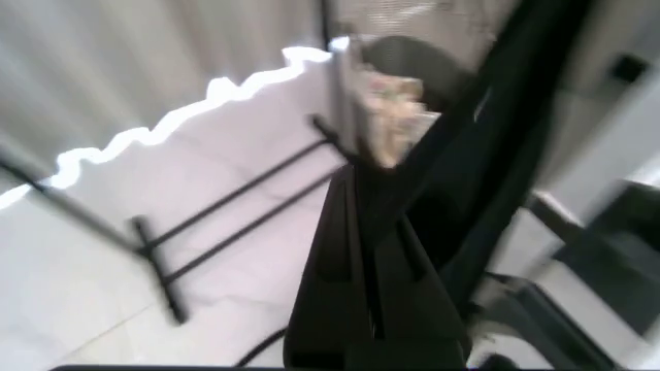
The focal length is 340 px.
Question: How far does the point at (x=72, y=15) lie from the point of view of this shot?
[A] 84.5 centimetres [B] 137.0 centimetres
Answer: A

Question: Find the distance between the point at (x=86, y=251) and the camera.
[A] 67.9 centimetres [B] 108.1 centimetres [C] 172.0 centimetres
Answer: B

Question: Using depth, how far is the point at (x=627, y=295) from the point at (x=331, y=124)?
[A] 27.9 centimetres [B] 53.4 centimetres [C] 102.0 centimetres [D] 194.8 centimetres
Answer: C

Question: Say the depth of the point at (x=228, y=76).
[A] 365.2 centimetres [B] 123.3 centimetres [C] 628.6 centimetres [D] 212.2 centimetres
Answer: B

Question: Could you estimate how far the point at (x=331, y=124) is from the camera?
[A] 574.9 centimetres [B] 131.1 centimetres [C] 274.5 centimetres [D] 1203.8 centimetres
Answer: B

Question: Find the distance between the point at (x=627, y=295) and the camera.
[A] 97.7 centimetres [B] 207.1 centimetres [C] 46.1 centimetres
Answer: C

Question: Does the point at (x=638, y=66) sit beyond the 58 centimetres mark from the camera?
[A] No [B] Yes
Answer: B

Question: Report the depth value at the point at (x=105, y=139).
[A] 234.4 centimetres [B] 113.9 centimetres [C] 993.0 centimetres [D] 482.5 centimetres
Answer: B

